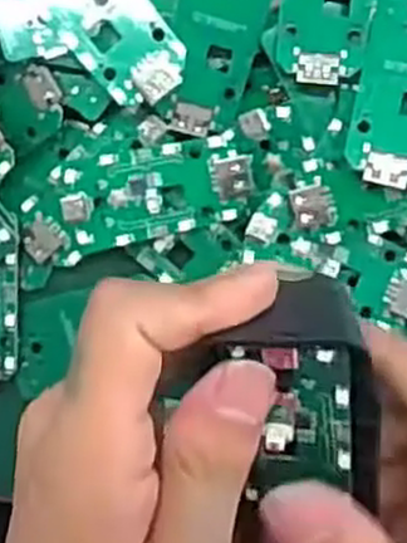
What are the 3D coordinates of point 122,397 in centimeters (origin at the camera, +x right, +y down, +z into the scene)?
(-1.9, 2.9, 21.5)

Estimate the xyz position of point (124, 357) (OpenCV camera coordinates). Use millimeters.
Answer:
(-18, 19, 214)

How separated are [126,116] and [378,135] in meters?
0.087

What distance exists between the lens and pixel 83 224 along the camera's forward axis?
1.032ft

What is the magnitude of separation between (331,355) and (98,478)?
6.1 cm

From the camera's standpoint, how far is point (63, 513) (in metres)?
0.222

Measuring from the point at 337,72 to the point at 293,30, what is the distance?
21 mm

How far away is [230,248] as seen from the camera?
1.032ft

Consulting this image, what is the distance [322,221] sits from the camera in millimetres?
305

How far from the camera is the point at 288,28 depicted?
300 mm

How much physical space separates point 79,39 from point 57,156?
0.152ft

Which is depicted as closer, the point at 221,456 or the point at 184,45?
the point at 221,456

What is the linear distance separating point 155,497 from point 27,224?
12.8 cm

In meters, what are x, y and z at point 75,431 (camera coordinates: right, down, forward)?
(-0.029, 0.037, 0.217)

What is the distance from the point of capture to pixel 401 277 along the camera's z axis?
1.027ft

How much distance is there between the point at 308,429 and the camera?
0.240 metres

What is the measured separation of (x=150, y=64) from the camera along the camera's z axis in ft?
0.962

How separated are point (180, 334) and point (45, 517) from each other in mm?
54

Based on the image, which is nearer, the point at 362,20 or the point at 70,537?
the point at 70,537

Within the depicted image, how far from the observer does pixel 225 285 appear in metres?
0.224
